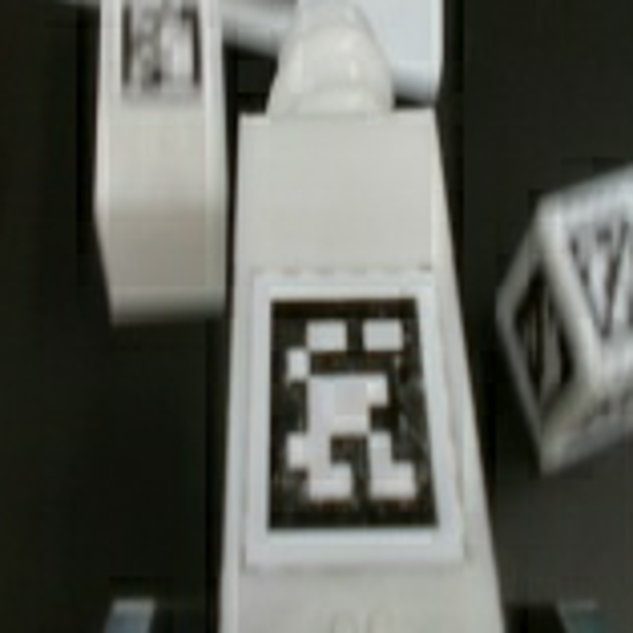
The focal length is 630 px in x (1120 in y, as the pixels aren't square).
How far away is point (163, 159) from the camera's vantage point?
153 mm

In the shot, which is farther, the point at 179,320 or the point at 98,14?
the point at 98,14

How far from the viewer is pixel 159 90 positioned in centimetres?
15.7

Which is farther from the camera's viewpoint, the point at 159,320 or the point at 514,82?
the point at 514,82

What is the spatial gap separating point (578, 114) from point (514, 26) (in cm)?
2.7

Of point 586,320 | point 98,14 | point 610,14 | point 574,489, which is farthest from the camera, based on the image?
point 610,14

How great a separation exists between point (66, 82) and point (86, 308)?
43 mm

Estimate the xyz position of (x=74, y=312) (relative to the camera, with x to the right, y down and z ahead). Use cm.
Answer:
(-6.4, -0.1, 16.9)

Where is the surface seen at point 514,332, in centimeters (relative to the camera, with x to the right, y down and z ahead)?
(5.5, 0.3, 17.8)

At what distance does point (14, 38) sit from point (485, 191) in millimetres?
145

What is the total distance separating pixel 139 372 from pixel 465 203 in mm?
101

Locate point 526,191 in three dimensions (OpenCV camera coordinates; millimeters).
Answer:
(65, -22, 200)

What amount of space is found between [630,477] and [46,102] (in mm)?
176

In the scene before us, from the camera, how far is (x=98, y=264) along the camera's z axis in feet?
0.571

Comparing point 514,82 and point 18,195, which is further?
point 514,82

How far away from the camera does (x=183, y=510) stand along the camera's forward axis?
0.524ft

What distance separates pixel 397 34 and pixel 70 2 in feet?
0.339

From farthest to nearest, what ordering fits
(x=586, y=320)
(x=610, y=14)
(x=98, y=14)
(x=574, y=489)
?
(x=610, y=14)
(x=98, y=14)
(x=574, y=489)
(x=586, y=320)

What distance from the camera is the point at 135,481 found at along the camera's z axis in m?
0.160

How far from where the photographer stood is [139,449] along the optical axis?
0.532ft

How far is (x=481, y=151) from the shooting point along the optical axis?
20.2 cm

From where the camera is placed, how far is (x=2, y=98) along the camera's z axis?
0.183 metres

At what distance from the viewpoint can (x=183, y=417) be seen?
0.166 meters
